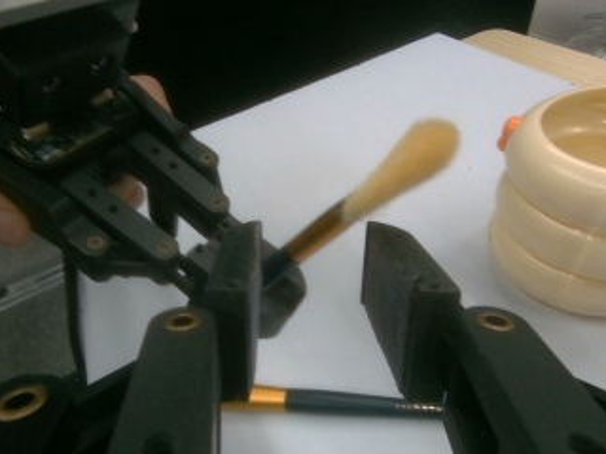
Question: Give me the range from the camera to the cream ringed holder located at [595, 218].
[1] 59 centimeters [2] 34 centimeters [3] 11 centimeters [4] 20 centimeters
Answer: 4

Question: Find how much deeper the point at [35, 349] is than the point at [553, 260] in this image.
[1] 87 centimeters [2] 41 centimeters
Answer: 1

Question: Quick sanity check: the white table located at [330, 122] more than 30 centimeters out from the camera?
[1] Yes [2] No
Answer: 1

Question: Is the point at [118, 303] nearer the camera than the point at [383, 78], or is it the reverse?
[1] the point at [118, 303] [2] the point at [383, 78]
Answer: 1

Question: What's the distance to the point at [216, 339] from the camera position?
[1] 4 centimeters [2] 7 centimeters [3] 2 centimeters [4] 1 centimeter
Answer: 2

